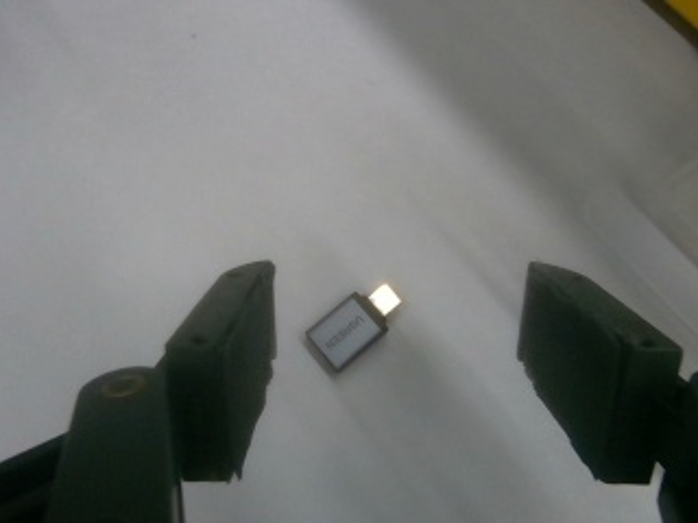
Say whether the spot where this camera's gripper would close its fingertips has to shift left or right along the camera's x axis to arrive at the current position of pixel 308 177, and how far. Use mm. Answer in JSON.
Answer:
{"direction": "left", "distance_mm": 23}

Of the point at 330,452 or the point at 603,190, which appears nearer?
the point at 330,452

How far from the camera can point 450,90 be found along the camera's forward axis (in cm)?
16.3

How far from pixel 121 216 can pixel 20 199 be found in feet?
0.10

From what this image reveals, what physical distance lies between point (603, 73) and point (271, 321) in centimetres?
15.3

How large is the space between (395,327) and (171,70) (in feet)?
0.37

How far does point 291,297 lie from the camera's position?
0.14 m

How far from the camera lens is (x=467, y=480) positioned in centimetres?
12.7

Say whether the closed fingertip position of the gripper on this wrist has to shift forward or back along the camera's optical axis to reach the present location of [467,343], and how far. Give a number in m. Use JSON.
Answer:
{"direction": "forward", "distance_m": 0.026}

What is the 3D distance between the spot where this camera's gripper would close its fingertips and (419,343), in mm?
32

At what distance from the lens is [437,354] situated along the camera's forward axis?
0.447 ft

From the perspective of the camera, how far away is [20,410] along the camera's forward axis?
0.12 metres

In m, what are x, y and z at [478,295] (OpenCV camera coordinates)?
(0.039, 0.010, 0.142)

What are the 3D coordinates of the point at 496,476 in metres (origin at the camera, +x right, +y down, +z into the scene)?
(0.040, 0.058, 0.128)

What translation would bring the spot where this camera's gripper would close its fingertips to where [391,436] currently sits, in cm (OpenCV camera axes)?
(0.1, 4.1, 1.7)

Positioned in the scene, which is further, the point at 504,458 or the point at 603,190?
the point at 603,190

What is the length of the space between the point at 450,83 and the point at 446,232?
0.06 meters

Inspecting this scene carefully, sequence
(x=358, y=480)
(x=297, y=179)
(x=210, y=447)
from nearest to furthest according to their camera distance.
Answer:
(x=210, y=447), (x=358, y=480), (x=297, y=179)

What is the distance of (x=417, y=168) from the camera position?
0.503ft

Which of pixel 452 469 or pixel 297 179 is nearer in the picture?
pixel 452 469

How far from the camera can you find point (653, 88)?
16.9 centimetres

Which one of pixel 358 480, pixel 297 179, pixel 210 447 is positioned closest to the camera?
pixel 210 447

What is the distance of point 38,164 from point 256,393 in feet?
0.37

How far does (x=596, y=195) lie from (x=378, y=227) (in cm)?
7.4

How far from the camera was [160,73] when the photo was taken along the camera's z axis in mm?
157

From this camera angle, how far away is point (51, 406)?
0.12 m

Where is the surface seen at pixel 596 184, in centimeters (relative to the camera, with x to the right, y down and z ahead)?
(8.2, -2.6, 15.6)
